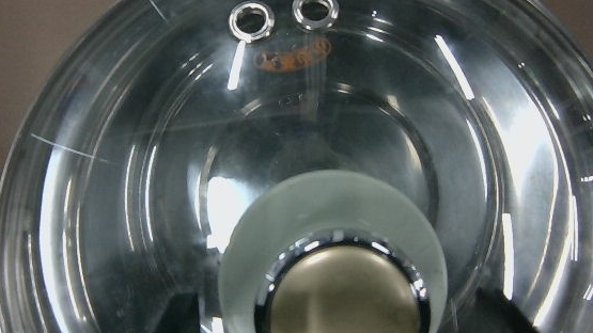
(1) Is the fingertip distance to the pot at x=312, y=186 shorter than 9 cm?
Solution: Yes.
